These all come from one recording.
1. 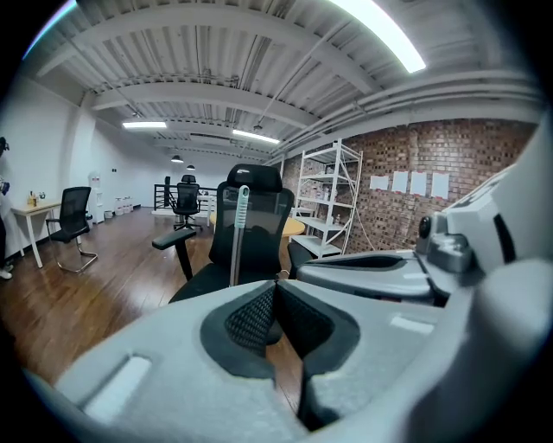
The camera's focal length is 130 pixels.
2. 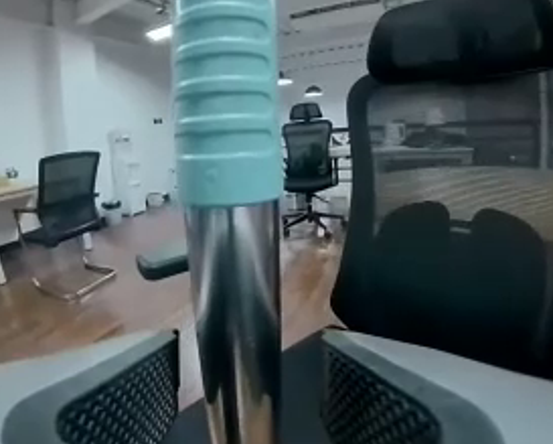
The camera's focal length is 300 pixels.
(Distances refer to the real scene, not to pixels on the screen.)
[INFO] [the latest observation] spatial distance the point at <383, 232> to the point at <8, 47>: 12.9 feet
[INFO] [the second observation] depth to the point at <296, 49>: 16.5 feet
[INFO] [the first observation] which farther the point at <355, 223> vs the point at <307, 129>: The point at <307, 129>
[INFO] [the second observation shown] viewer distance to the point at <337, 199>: 13.0 feet
